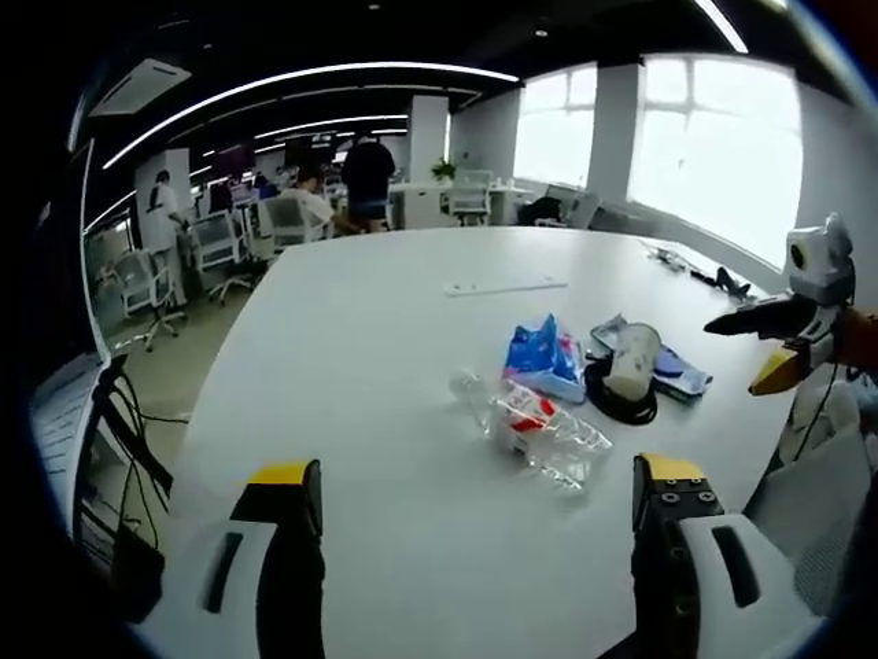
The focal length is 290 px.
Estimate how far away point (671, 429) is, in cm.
29.4
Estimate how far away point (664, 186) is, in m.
1.971
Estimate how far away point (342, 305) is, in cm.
51.4
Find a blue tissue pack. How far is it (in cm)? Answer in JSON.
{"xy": [543, 357], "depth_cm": 37.3}
